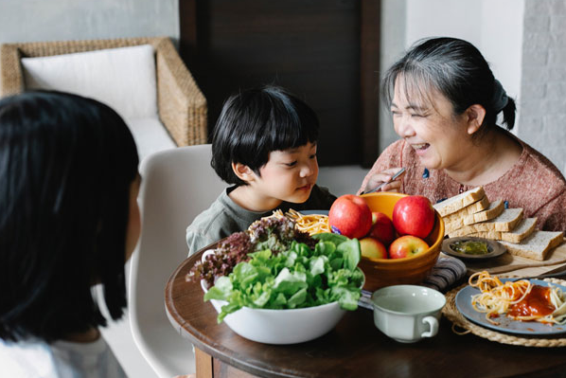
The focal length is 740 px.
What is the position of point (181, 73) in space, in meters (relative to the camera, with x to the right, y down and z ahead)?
(-0.50, -0.57, 3.63)

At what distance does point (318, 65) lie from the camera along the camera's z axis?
441cm

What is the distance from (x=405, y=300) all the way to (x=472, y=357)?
14cm

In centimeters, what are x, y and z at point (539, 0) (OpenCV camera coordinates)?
(119, -87, 340)

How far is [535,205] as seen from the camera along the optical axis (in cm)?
175

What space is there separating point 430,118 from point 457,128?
0.07 meters

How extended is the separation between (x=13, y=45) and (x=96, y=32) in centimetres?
43

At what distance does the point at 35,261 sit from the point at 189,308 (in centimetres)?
49

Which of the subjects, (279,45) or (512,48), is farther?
(279,45)

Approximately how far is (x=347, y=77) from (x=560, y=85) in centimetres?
138

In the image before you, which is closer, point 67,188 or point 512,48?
point 67,188

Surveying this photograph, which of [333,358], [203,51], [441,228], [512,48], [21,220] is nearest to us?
[21,220]

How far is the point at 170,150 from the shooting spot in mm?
1900

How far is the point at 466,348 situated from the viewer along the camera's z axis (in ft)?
3.73

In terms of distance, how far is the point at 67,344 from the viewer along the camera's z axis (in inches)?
35.1

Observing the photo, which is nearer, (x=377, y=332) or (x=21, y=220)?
(x=21, y=220)

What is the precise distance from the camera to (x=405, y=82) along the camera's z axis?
1823mm

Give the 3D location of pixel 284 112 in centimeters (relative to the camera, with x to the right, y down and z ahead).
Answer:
(0, -17, 163)

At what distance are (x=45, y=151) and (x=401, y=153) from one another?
1310 millimetres

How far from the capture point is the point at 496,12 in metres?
3.74

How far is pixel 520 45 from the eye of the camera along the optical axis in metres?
3.45

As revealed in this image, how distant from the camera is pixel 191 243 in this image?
66.5 inches

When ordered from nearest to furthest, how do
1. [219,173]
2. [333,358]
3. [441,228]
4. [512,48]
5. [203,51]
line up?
[333,358]
[441,228]
[219,173]
[512,48]
[203,51]
